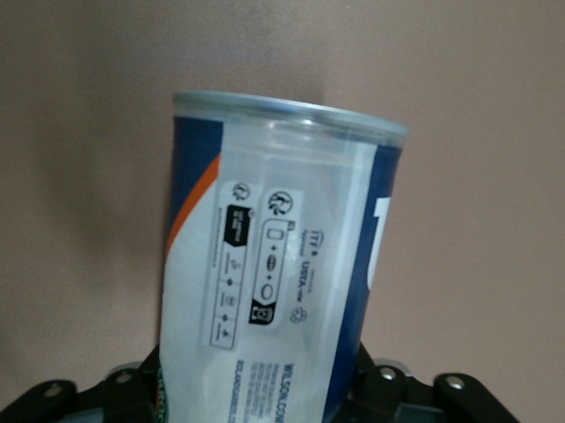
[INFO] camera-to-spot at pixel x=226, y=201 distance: 9.0 centimeters
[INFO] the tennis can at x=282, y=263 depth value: 9.2 centimeters
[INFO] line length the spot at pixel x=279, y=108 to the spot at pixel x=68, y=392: 10.4 centimeters
